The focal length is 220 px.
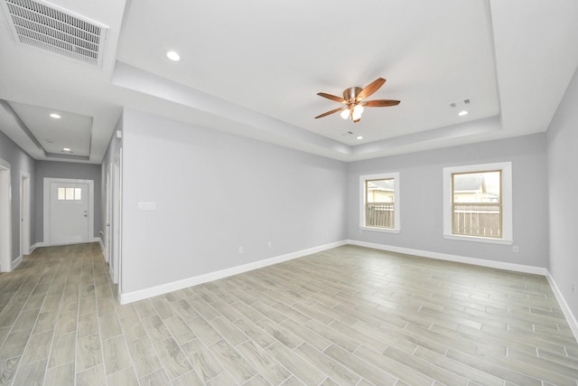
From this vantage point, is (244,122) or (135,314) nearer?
(135,314)

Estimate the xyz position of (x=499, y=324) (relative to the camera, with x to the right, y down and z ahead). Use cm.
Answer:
(229, 143, 241)

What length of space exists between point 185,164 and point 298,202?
272cm

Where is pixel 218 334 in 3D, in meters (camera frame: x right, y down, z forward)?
(-0.71, 1.43, 2.24)

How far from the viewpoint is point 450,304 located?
2.89m

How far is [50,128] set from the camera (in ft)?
14.3

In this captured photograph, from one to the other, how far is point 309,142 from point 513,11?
347 centimetres

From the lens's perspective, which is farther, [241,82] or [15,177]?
[15,177]

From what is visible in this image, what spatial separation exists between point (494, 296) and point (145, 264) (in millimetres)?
4910

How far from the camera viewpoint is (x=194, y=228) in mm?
3588

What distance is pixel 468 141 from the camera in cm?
456

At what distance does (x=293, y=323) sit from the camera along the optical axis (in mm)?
2455

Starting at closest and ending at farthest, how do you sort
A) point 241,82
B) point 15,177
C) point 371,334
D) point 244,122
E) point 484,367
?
point 484,367
point 371,334
point 241,82
point 244,122
point 15,177

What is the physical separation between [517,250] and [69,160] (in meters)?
11.5

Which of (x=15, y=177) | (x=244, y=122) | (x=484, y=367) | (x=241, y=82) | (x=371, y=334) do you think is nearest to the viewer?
(x=484, y=367)

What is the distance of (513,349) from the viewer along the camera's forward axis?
6.60 feet

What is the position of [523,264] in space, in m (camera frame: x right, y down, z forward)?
(4.36, 1.33, 4.14)

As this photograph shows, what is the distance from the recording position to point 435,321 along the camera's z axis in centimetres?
248

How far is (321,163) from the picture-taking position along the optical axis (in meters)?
6.03

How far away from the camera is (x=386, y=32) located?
199 centimetres

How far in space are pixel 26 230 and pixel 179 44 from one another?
21.9 feet

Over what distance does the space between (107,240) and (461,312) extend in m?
6.22

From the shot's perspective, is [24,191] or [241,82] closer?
[241,82]
